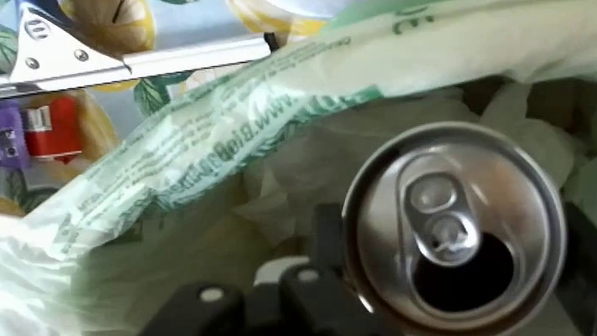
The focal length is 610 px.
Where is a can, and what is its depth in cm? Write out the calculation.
Position in the image: (452, 208)
Edges: (363, 165), (544, 304)
Size in pixels = sqrt((544 - 363)**2 + (304 - 165)**2) = 228 px
Real size ~ 5.3 cm
Depth = focal length * real size / size in pixels = 610 * 5.3 / 228 = 14.2 cm
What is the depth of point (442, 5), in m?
0.184
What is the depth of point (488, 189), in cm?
14.5
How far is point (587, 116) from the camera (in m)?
0.344
